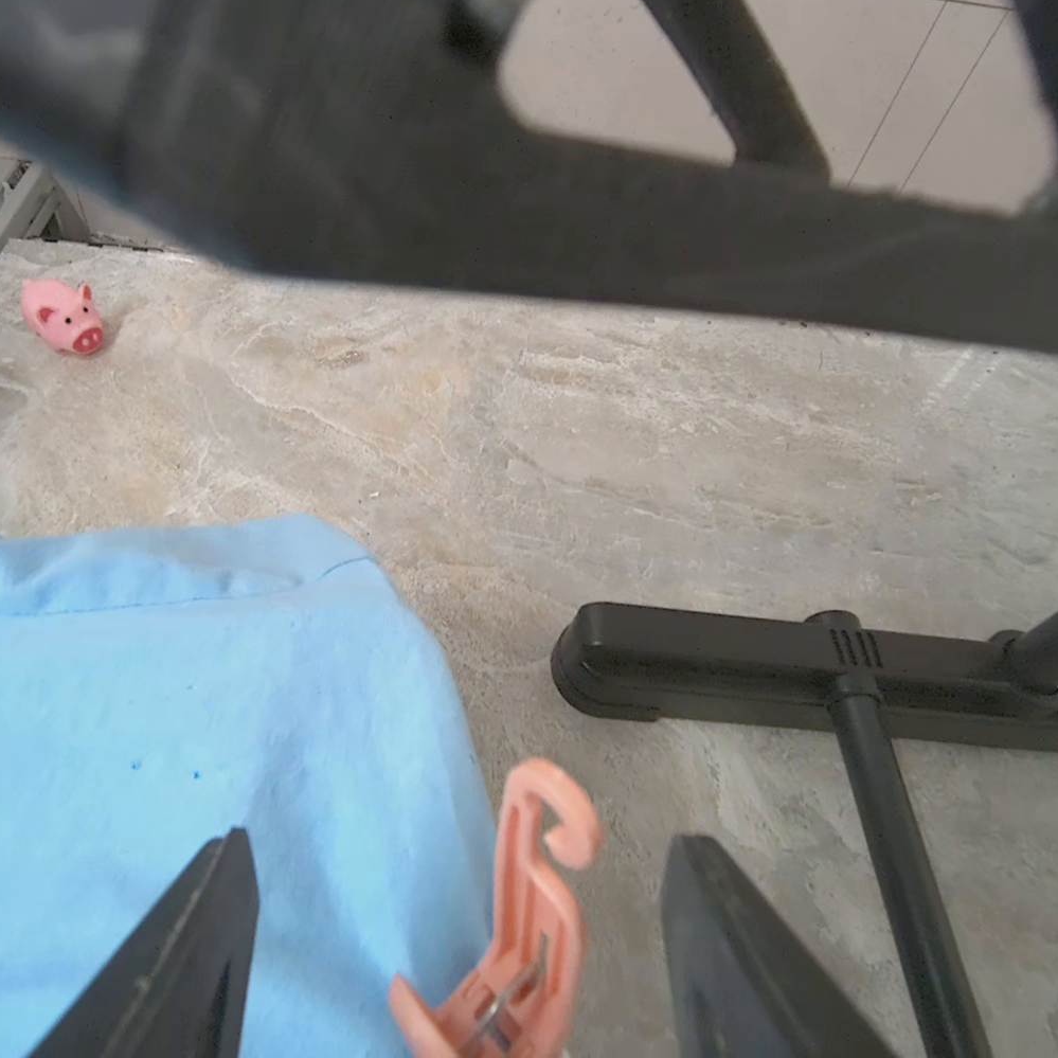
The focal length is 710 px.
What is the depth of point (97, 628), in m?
0.168
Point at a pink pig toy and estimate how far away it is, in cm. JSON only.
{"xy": [63, 316], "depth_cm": 40.4}
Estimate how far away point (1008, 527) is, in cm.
40.6
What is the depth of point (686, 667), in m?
0.295
